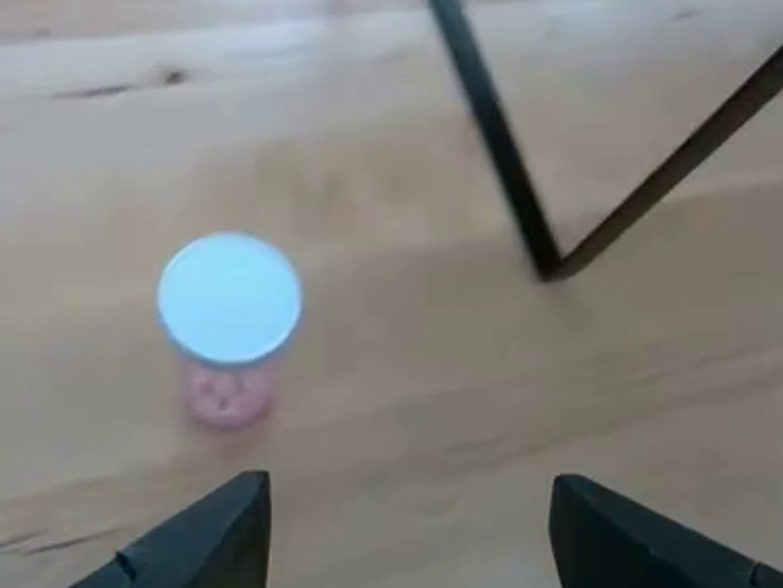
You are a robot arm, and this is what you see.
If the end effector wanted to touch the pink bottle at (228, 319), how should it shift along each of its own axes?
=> left by 3.4 centimeters, then up by 2.4 centimeters, then forward by 2.5 centimeters
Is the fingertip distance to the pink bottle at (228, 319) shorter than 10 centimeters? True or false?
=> true
